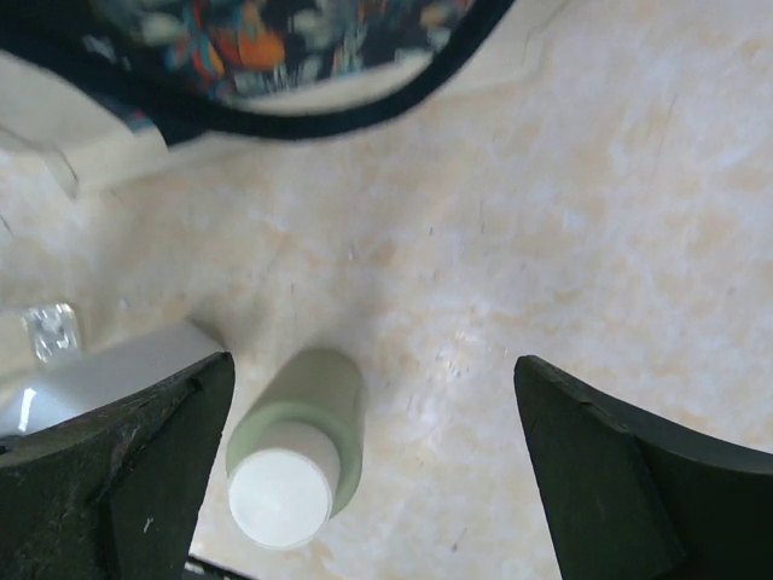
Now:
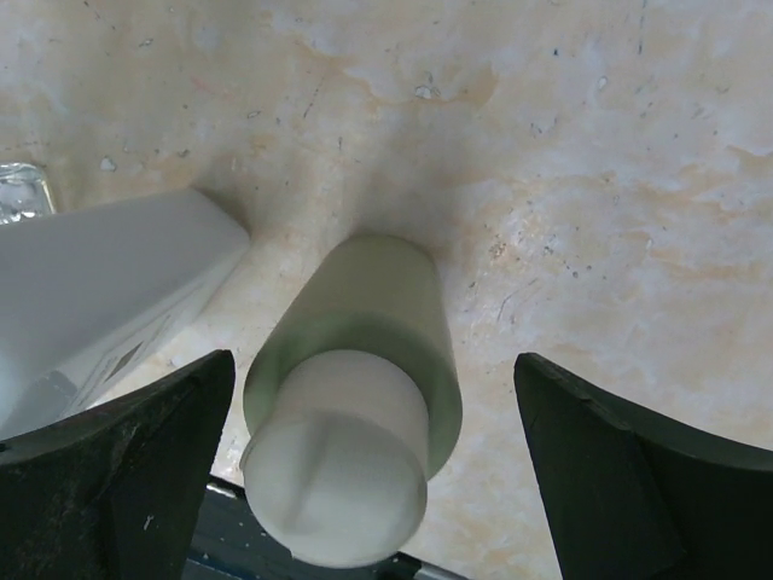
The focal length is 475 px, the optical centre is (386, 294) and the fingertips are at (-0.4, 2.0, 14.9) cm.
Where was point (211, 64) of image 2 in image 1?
[204, 239]
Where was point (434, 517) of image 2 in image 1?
[371, 576]
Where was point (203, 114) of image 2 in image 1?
[196, 270]
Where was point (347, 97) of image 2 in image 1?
[297, 258]
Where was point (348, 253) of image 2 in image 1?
[297, 364]
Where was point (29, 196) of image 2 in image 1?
[62, 326]
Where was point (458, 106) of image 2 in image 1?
[371, 264]
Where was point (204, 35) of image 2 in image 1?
[201, 221]
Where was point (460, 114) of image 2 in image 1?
[373, 268]
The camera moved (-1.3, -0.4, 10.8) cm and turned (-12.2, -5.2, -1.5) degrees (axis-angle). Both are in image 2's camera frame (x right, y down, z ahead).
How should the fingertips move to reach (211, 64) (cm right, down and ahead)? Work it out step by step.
Match in image 1: (204, 239)
Lens distortion: small
With the camera's turn undone = (204, 239) rotated by (12.2, 5.2, 1.5) degrees = (247, 131)
Disparity in y = 131 - 64 = 67 px
Pixels from centre = 131 - 294 = -163 px
Depth = (focal length × move down - pixels from centre × move ahead) / disparity = (475 × (-0.4) - (-163) × 10.8) / 67 = (-190 - (-1760.4)) / 67 = 1570.4 / 67 = 23.4 cm
Right of the camera = (x - centre x) × depth / focal length = (211 - 386) × 23.4 / 475 = -8.6 cm
Down from the camera = (y - centre y) × depth / focal length = (64 - 294) × 23.4 / 475 = -11.3 cm
Offset = (right, down, depth) - fingertips = (-8.6, -11.3, 23.4) - (-0.4, 2.0, 14.9) = (-8.2, -13.3, 8.5) cm
Would closing now pinch that exact spot? no
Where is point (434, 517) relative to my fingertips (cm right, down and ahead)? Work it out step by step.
Match in image 1: (371, 576)
Lens distortion: small
With the camera's turn undone = (371, 576) rotated by (12.2, 5.2, 1.5) degrees = (408, 453)
Disparity in y = 453 - 517 = -64 px
Pixels from centre = 453 - 294 = 159 px
Depth = (focal length × move down - pixels from centre × move ahead) / disparity = (475 × (-0.4) - 159 × 10.8) / (-64) = (-190 - 1717.2) / (-64) = -1907.2 / (-64) = 29.8 cm
Right of the camera ≈ 3.0 cm
Down from the camera ≈ 14.2 cm
Offset = (right, down, depth) - fingertips = (3.0, 14.2, 29.8) - (-0.4, 2.0, 14.9) = (3.4, 12.2, 14.9) cm
Would closing now pinch that exact spot? no
